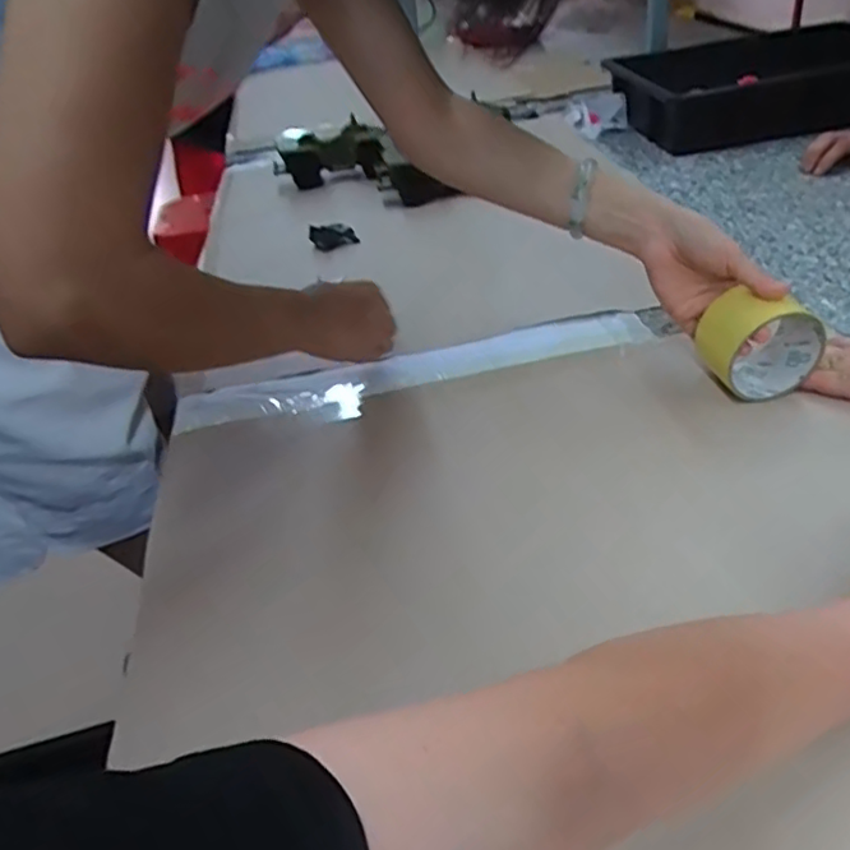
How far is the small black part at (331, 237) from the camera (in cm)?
98.2
